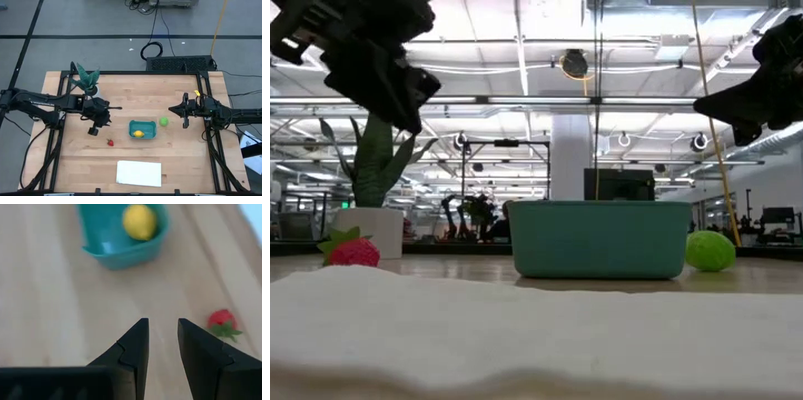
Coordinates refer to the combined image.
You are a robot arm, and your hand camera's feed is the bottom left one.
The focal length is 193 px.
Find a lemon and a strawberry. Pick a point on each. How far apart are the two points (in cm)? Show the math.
Lemon: pixel (138, 221), depth: about 23.6 cm
Strawberry: pixel (221, 322), depth: about 20.9 cm
Difference in the image plane: about 15.2 cm
Depth difference = 23.6 - 20.9 = 2.7 cm
Straight-line distance = sqrt(difference in the image plane^2 + depth difference^2) = sqrt(15.2^2 + 2.7^2) = 15.4 cm
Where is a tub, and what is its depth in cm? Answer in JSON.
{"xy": [104, 245], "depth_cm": 27.0}
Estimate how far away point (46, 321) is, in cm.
24.6
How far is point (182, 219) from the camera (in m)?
0.276
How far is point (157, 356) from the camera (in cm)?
22.6
